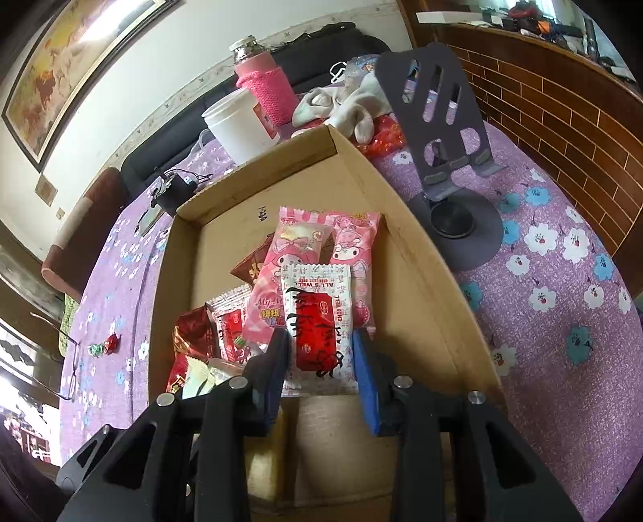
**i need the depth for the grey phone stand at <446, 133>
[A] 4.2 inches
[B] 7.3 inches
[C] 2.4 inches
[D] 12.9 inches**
A

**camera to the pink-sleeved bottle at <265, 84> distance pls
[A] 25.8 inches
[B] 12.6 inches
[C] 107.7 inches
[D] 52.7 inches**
B

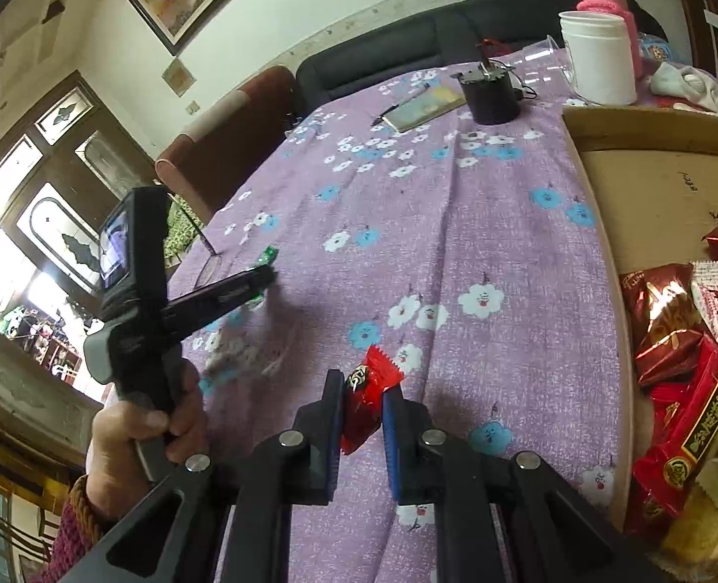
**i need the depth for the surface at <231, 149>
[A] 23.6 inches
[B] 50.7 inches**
B

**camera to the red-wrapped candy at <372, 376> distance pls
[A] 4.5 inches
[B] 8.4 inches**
A

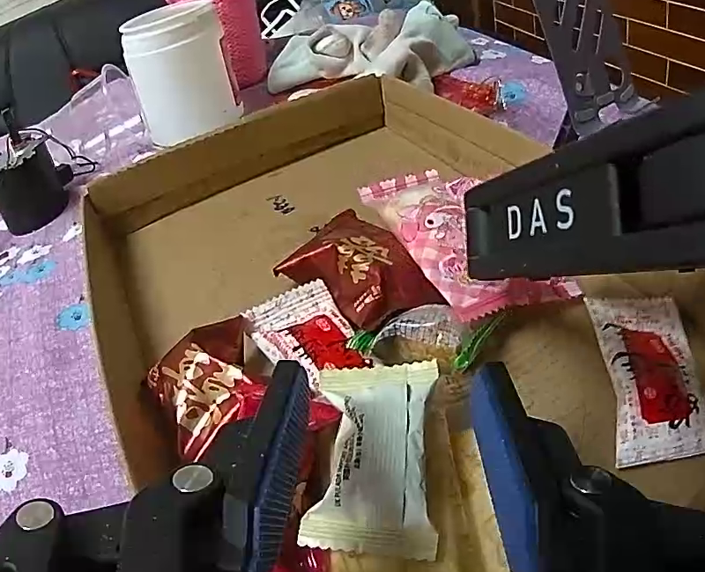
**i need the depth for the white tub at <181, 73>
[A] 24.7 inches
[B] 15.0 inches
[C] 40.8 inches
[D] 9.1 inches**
B

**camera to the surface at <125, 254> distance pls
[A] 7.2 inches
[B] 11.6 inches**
B

